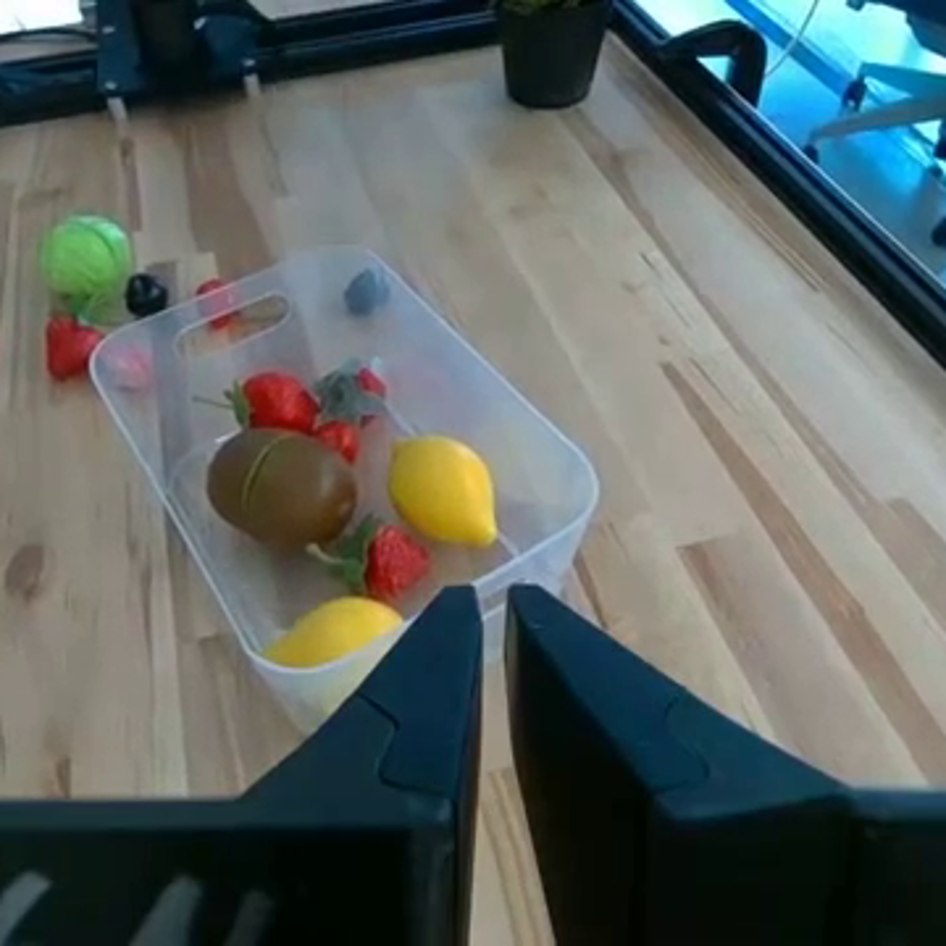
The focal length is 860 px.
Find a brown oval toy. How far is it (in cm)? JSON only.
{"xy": [282, 484], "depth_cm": 35.5}
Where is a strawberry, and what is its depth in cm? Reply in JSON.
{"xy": [377, 561], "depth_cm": 34.0}
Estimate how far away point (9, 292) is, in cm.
53.0
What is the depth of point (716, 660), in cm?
35.0
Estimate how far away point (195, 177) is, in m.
0.605
